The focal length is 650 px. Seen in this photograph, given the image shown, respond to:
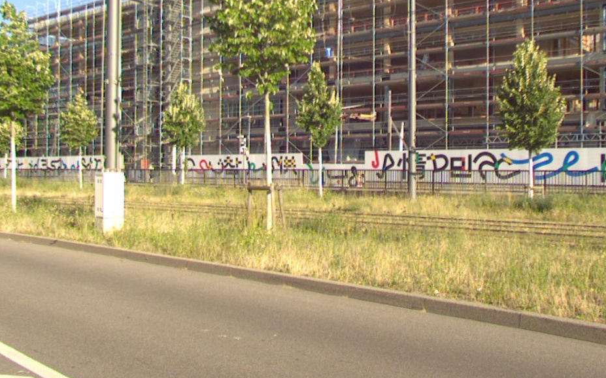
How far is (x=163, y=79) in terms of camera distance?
235ft

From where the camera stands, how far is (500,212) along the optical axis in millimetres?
22721

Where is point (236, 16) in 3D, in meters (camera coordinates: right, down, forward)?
(-1.22, -3.08, 11.81)

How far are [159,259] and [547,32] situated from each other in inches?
1810

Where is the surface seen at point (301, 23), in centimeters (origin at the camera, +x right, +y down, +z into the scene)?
(-3, -314, 1254)

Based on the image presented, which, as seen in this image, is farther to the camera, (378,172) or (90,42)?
(90,42)

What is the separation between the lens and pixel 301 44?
12189 mm

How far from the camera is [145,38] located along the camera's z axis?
65.1m

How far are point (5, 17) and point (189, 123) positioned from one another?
17.8 meters

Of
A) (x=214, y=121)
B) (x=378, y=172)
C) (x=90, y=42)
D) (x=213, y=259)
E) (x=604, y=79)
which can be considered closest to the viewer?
(x=213, y=259)

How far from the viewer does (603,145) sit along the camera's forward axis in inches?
1655

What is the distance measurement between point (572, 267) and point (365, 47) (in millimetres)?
47553

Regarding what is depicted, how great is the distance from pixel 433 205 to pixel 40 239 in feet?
52.7

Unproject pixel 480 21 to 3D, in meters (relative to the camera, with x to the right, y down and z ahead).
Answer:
(12.78, -11.79, 46.82)

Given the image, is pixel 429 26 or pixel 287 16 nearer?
pixel 287 16

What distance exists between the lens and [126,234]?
1177 centimetres

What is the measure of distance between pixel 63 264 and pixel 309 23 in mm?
6227

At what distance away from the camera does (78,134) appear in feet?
140

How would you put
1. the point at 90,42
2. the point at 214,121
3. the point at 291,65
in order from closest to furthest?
1. the point at 291,65
2. the point at 214,121
3. the point at 90,42

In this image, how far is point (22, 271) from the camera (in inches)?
365

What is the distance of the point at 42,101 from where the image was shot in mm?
19750

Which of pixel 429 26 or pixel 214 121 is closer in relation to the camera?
pixel 429 26

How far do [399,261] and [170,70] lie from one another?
62.9 metres
